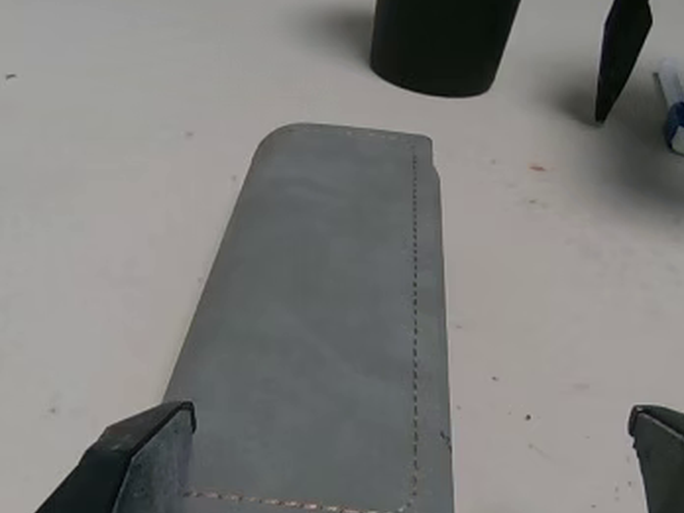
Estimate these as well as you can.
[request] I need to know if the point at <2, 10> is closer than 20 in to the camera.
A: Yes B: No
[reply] A
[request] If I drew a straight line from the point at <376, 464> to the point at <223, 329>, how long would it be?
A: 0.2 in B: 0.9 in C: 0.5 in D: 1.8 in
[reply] D
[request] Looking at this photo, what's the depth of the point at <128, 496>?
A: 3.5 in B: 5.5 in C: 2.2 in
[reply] A
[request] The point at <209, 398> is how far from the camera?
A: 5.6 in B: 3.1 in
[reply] A
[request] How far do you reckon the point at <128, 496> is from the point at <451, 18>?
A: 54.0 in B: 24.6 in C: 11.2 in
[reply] C
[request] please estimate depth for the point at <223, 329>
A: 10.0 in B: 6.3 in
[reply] B
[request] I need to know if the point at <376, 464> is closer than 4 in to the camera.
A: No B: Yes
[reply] A
